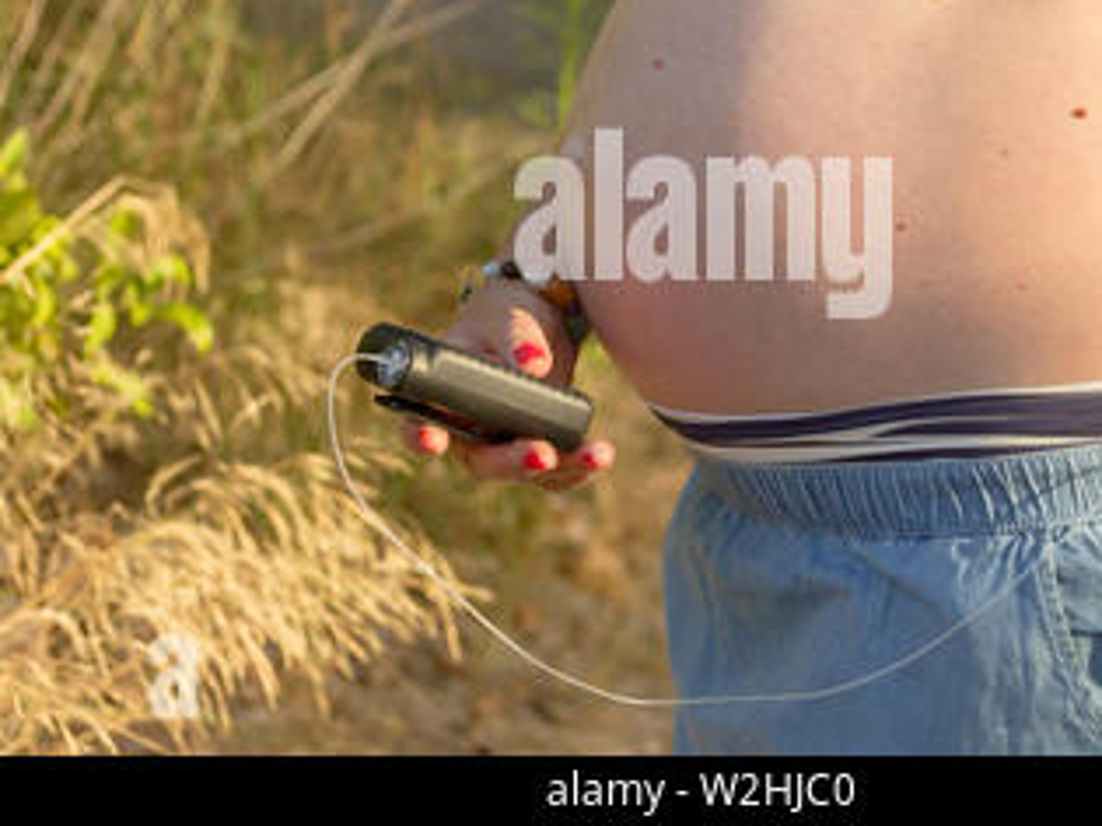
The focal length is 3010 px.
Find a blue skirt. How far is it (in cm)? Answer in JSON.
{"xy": [1009, 600], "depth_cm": 113.7}
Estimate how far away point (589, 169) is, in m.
1.245
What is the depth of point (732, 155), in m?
1.201
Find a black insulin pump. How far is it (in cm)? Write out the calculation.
Pixel: (470, 390)
Endpoints: (362, 355), (585, 428)
Apparent span = √((585 − 362)² + (428 − 355)²) = 235 px
Physical span ≈ 9.3 cm
Distance = focal length × physical span / apparent span = 3010 × 9.3 / 235 = 119.1 cm
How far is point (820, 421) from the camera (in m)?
1.174
